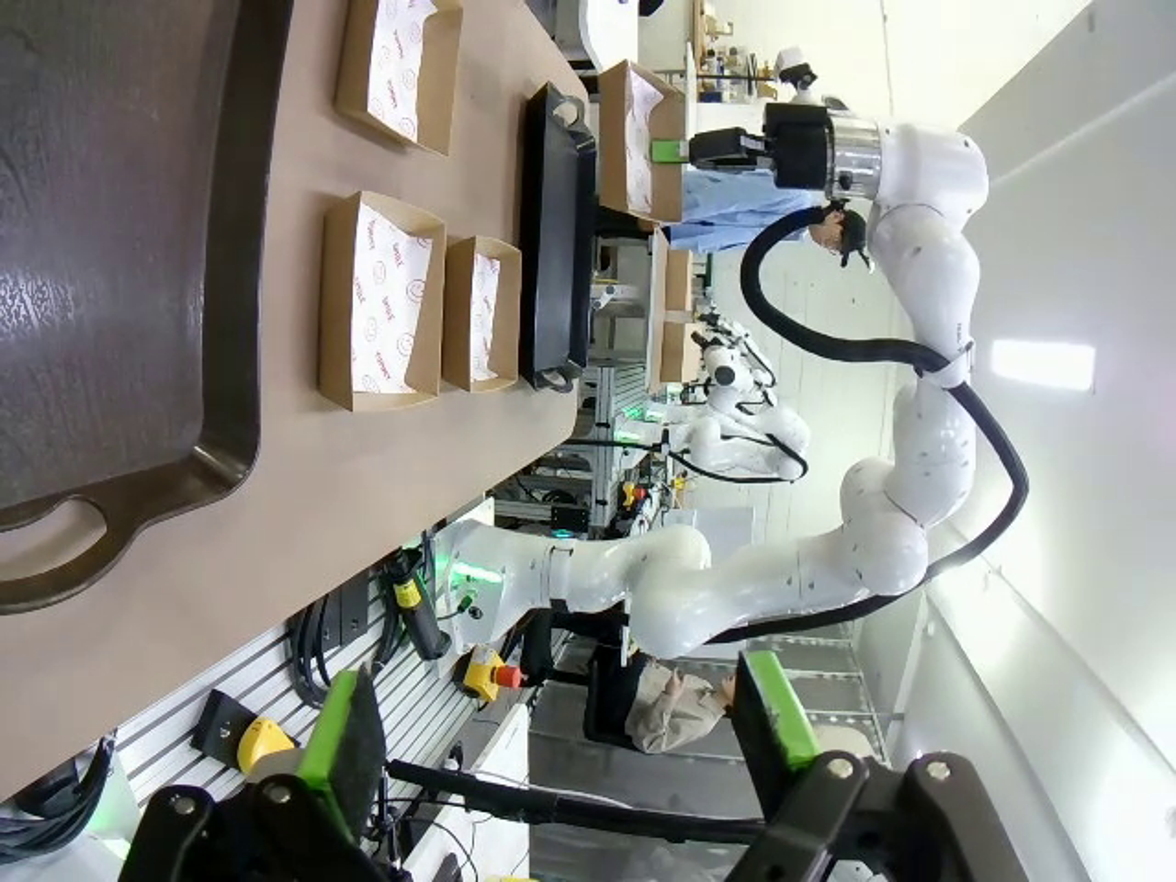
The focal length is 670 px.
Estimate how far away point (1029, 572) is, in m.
2.66
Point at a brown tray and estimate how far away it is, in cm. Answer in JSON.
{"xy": [136, 101], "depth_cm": 22.7}
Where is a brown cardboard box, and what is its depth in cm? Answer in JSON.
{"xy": [504, 366], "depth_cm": 73.7}
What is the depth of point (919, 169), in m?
0.56
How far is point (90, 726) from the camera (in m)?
0.23
